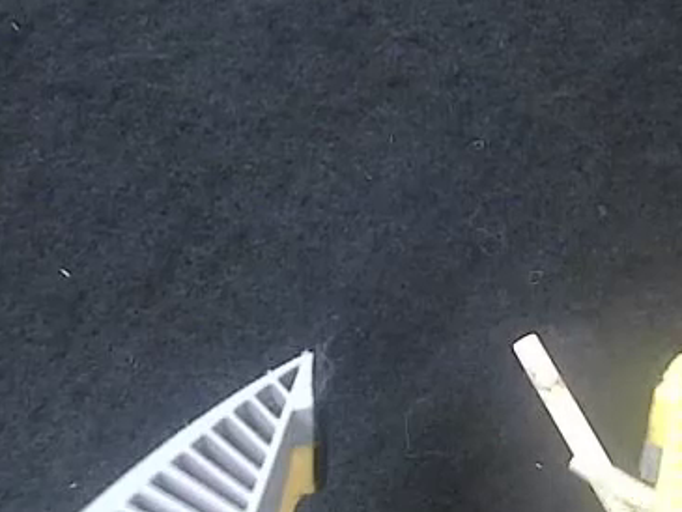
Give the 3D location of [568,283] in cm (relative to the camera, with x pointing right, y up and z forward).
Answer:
(5.0, -0.6, 18.2)

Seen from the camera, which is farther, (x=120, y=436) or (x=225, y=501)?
(x=120, y=436)

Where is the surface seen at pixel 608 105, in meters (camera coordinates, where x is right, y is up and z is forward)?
(0.064, 0.036, 0.199)

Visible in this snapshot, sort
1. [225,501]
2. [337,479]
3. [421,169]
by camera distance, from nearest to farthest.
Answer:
[225,501] < [337,479] < [421,169]

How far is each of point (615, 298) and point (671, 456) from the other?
0.240 feet

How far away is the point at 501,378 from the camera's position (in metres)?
0.174

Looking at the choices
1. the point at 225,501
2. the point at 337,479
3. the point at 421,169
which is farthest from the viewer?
the point at 421,169

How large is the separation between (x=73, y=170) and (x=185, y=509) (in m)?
0.113

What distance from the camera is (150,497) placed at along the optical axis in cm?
9.5

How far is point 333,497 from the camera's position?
0.542 ft

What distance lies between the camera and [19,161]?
0.189 m

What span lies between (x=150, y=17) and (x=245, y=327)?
3.11 inches

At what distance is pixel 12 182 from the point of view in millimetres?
187

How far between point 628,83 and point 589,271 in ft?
0.167

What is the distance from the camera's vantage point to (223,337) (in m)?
0.176

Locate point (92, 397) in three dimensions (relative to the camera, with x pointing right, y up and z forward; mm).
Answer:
(-48, -28, 171)

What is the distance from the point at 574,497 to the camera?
0.543ft

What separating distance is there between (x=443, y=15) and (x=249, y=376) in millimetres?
99

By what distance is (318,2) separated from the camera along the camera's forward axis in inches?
8.11

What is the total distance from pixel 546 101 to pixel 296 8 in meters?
0.064

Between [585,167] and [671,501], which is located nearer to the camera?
[671,501]

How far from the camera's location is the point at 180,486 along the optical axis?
9.7cm

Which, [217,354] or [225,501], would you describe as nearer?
[225,501]
